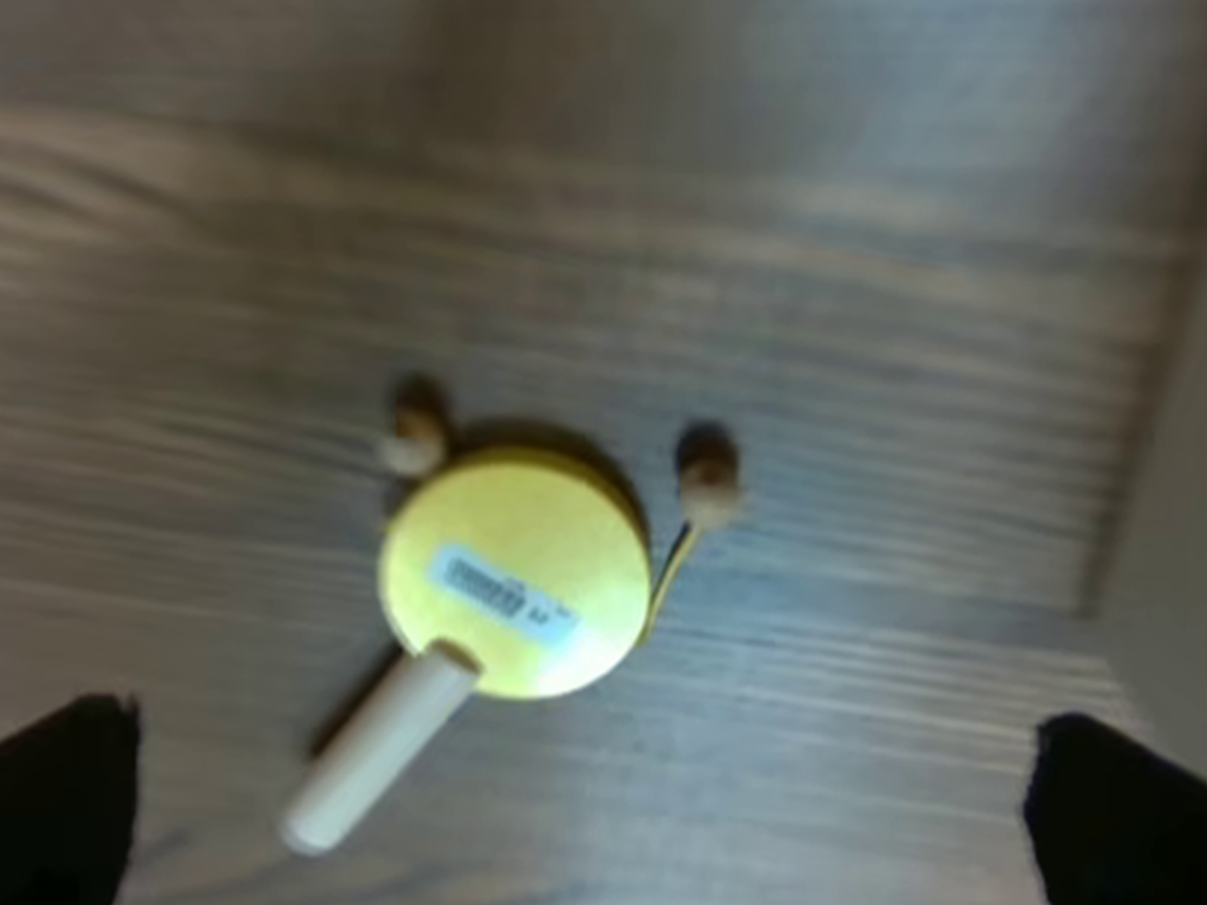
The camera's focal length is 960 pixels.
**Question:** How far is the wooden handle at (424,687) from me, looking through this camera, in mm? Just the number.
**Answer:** 183

